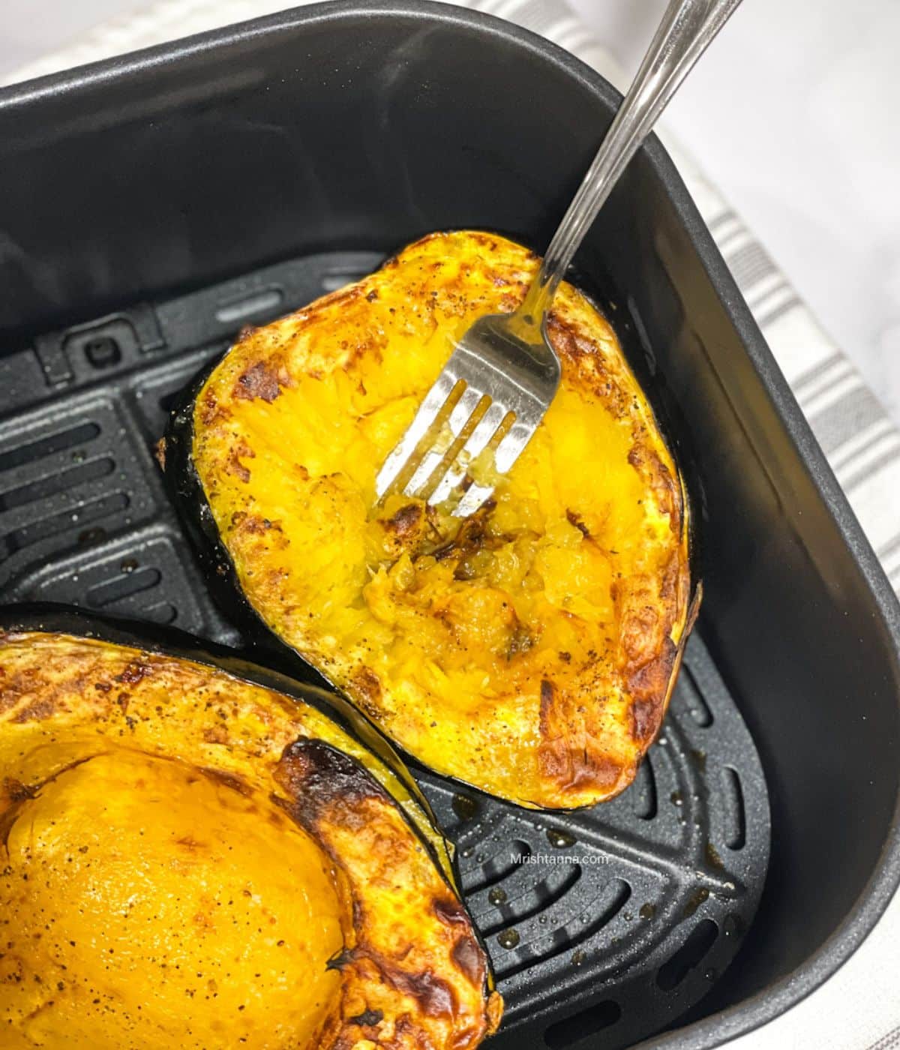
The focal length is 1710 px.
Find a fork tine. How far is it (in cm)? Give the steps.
Location: (415, 430)
Opposite edges: (376, 495), (451, 372)
Apparent size = √((451 - 376)² + (495 - 372)²) = 144 px
Physical size ≈ 3.5 cm
Depth = focal length · physical size / apparent size = 1710 · 3.5 / 144 = 41.6 cm
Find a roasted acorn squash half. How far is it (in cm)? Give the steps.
Location: (432, 585)
Opposite edges: (268, 325), (646, 748)
Apparent size = √((646 - 268)² + (748 - 325)²) = 567 px
Physical size ≈ 13.6 cm
Depth = focal length · physical size / apparent size = 1710 · 13.6 / 567 = 41.0 cm
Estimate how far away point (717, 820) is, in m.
0.455
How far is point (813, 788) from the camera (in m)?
0.434
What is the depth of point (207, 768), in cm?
38.7
